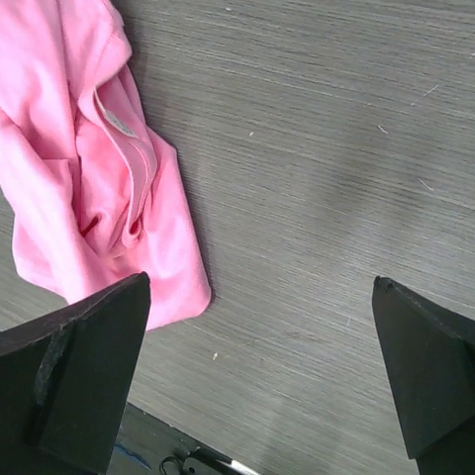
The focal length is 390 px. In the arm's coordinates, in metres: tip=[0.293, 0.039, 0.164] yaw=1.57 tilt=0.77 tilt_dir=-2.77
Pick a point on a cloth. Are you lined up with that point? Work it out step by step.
Cloth: at (91, 185)
Where the gripper would land, going straight down: (327, 230)
Gap right in the picture ≈ -0.164 m
Gap up in the picture ≈ 0.031 m
Picture right, in the arm's axes = (cos(yaw), sin(yaw)) = (cos(1.57), sin(1.57)) = (0.001, 1.000)
Picture up, in the arm's axes = (-sin(yaw), cos(yaw)) = (-1.000, 0.001)
Move = gap right · picture right + gap up · picture up = -0.164 · (0.001, 1.000) + 0.031 · (-1.000, 0.001) = (-0.031, -0.164) m
Target = tip + move = (0.293, 0.039) + (-0.031, -0.164) = (0.262, -0.125) m
Distance to move = √((-0.031)² + (-0.164)²) = 0.167 m
Lined up (within 0.02 m)? 0.167 ≥ 0.02, so no
